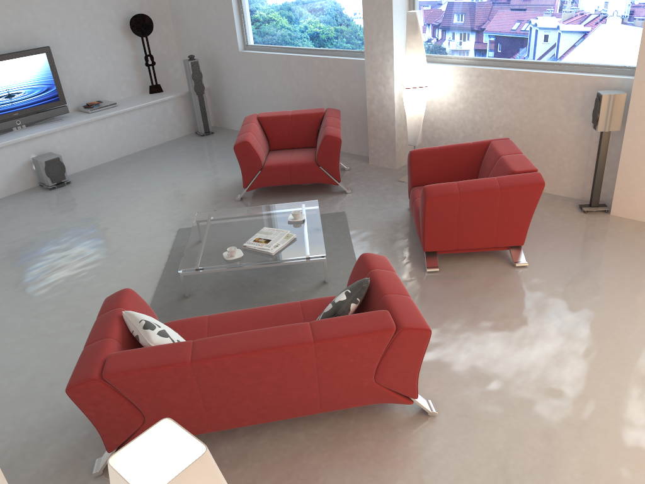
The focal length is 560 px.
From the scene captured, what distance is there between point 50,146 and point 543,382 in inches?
256

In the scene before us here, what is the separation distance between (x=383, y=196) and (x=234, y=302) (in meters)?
2.32

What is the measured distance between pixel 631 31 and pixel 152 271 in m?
4.64

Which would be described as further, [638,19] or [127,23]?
[127,23]

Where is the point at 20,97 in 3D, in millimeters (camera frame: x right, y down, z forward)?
(-3845, -1832, 7111)

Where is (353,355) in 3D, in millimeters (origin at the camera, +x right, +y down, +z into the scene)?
(156, 567, 2800)

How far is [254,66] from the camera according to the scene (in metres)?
7.87

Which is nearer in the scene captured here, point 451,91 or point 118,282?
point 118,282

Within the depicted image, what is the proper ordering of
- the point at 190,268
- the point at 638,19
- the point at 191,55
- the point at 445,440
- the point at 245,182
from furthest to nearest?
the point at 191,55, the point at 245,182, the point at 638,19, the point at 190,268, the point at 445,440

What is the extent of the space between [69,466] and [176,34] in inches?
286

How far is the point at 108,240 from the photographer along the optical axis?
18.3ft

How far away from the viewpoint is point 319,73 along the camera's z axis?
7.12 metres

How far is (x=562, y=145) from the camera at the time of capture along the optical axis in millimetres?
5443

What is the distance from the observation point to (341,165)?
6.95 meters

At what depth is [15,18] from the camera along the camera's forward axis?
23.1 ft

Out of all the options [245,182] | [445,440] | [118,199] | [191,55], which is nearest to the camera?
[445,440]

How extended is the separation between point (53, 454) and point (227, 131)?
6.25 meters

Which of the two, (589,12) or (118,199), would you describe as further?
(118,199)

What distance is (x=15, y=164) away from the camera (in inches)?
273

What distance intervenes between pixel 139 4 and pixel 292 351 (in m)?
7.29

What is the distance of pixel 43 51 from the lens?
23.5 ft

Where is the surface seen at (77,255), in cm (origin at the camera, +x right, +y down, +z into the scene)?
(-235, 13, 536)
